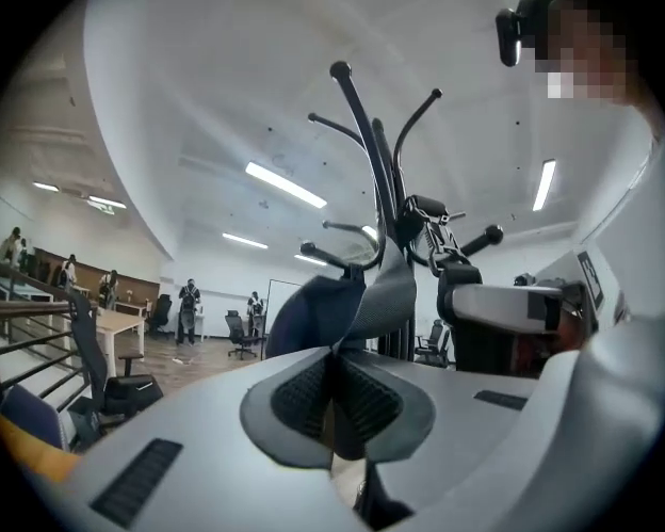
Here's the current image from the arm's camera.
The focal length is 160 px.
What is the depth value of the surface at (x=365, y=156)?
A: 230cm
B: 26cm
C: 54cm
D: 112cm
A
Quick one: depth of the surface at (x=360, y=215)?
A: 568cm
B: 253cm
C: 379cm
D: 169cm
C
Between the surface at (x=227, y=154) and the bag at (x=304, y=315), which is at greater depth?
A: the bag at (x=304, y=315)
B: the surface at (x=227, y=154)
B
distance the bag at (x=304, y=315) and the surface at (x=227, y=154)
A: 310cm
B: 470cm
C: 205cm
A
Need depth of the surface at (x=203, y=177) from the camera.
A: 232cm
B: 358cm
A
